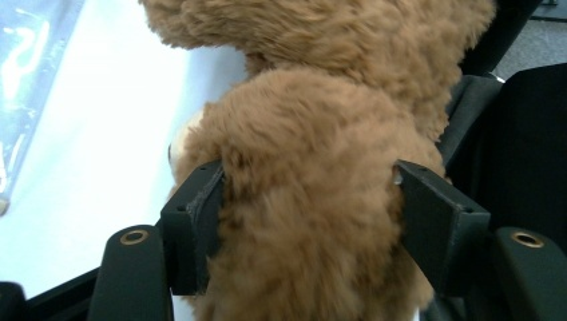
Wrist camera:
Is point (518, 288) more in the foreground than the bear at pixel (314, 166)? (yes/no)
Yes.
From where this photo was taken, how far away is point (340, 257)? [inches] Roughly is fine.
About 3 inches.
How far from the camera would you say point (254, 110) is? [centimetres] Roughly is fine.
About 10 centimetres.
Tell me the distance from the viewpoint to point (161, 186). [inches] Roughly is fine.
About 8 inches.
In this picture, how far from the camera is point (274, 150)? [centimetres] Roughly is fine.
About 9 centimetres.
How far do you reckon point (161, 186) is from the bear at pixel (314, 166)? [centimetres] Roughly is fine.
About 16 centimetres.
